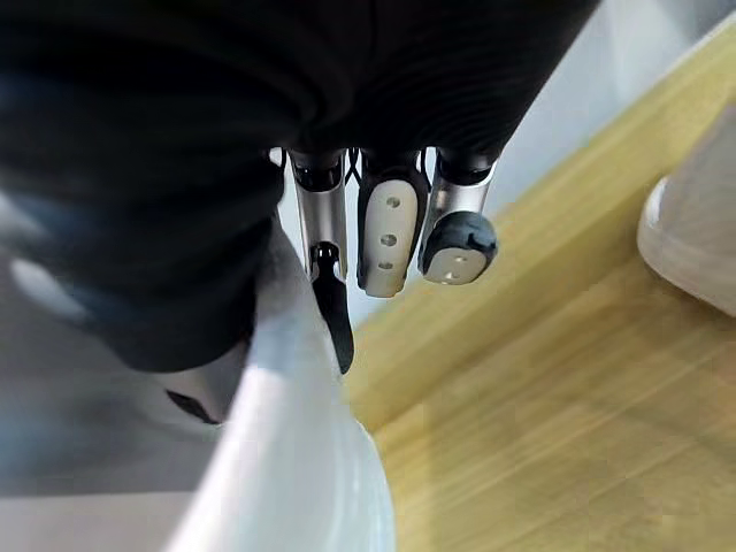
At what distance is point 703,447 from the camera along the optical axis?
3.88 inches

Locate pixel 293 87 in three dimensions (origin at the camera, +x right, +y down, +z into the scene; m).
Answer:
(-0.009, -0.028, 0.048)

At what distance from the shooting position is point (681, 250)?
11.0 cm

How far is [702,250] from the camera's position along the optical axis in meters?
0.100

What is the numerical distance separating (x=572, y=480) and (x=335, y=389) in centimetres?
10.0

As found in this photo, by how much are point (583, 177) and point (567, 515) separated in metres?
0.174

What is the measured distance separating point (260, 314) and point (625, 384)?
140mm

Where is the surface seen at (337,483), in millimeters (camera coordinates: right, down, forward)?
(-4, 39, 69)

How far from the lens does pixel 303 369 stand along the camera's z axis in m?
0.064

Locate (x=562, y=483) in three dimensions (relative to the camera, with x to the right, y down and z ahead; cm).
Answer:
(7.1, 6.8, 12.0)

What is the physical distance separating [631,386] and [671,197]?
68mm

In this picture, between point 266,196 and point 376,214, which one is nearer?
point 266,196

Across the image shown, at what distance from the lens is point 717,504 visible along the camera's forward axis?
8.8 cm

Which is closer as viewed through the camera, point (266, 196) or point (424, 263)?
point (266, 196)

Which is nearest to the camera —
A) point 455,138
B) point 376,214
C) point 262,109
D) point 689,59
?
point 262,109

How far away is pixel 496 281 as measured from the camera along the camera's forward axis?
231mm

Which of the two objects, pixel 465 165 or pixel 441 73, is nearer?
pixel 441 73

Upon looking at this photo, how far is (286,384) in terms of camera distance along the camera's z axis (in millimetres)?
60

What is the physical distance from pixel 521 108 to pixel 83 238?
76mm

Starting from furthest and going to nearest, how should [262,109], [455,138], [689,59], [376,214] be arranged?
[689,59], [376,214], [455,138], [262,109]

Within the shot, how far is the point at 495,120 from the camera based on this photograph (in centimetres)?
6.8

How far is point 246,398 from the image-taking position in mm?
57

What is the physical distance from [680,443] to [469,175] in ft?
0.338
